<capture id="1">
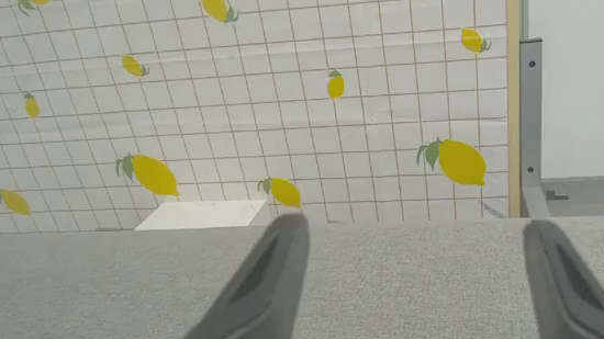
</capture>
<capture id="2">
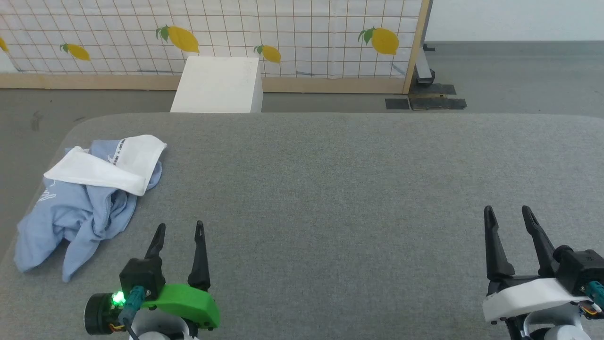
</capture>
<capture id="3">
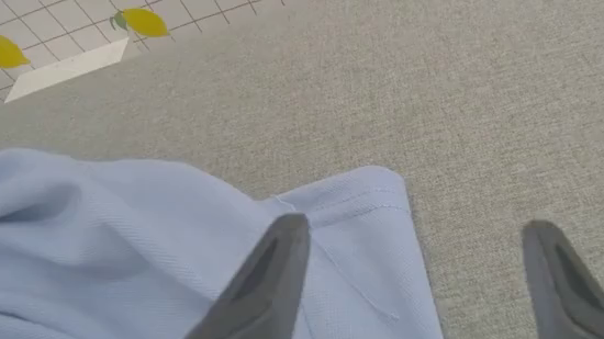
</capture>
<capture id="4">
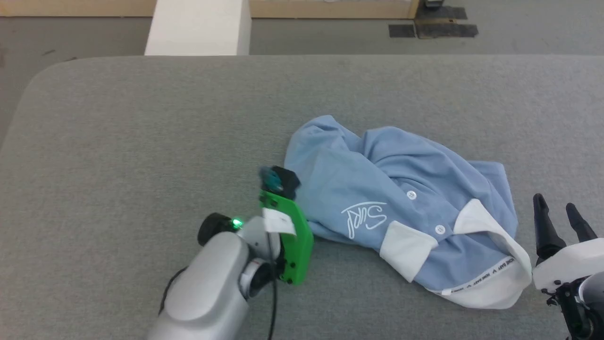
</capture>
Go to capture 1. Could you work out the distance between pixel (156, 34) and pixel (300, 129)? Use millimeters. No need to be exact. Estimated: 290 mm.
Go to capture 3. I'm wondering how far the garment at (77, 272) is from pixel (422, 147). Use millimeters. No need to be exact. It's about 138 mm.
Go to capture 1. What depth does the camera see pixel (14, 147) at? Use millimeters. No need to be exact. 1167 mm, roughly.
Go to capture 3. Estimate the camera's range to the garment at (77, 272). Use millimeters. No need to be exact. Its depth is about 199 mm.
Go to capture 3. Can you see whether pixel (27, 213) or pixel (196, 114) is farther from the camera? I think pixel (196, 114).
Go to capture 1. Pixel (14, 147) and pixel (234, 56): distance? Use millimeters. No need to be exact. The distance is about 515 mm.
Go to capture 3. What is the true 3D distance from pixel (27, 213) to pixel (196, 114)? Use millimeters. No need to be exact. It comes to 117 mm.
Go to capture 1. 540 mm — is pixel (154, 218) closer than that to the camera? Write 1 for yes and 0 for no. 0
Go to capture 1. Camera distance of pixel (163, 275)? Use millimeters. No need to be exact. About 437 mm from the camera.
